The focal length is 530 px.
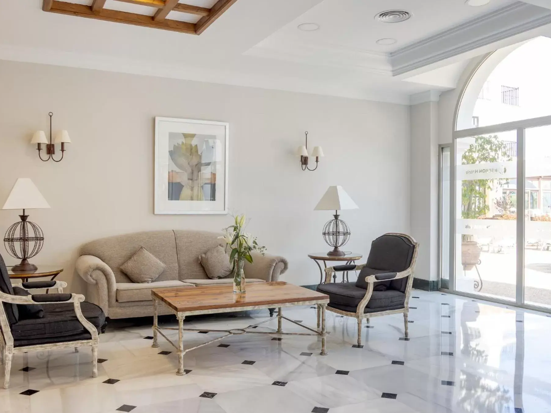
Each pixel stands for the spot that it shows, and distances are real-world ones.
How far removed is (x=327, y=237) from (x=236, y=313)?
6.16 ft

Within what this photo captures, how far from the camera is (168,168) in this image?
21.7 ft

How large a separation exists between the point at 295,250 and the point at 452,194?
2.50 metres

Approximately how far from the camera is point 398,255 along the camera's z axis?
5508 mm

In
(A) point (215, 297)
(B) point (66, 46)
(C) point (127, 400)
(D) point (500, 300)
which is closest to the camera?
(C) point (127, 400)

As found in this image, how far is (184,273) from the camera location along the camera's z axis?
6.39 m

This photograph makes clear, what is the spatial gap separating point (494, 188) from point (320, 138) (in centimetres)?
249

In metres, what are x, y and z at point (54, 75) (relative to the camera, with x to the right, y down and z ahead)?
(-2.51, -1.49, 6.04)

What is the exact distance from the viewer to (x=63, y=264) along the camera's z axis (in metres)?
6.08

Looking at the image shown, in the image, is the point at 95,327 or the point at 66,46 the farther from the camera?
the point at 66,46

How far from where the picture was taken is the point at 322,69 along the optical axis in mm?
6836

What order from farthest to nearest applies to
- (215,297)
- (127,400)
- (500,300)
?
(500,300), (215,297), (127,400)

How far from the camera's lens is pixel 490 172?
7302 millimetres

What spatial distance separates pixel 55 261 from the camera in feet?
19.8

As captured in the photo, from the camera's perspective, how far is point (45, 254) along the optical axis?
236 inches

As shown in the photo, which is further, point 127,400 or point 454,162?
point 454,162

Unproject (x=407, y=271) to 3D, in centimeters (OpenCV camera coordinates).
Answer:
(132, 65, 530)

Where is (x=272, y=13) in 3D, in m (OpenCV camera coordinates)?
(-0.02, -1.74, 4.77)

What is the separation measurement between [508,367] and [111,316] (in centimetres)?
378

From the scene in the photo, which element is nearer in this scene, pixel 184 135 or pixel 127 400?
pixel 127 400

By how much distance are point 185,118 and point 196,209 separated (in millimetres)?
1160

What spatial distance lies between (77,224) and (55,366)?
2195 mm

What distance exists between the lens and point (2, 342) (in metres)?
4.20
